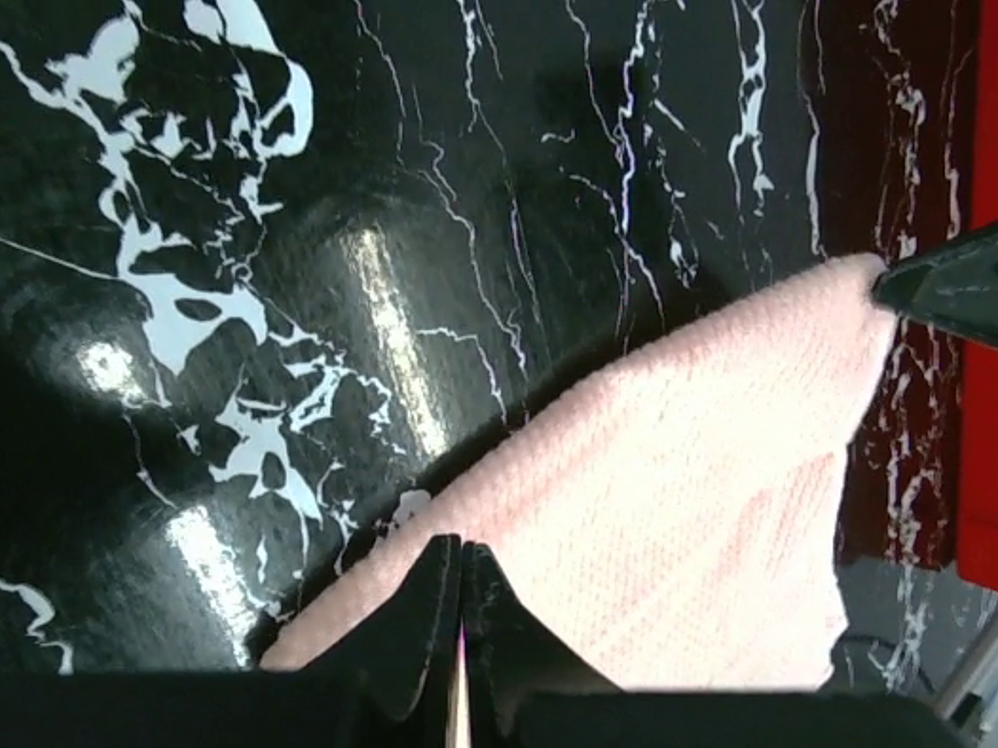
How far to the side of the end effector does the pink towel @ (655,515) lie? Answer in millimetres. Roughly 68 mm to the right for the pink towel @ (655,515).
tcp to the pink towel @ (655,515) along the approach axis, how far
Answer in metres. Approx. 0.08 m.
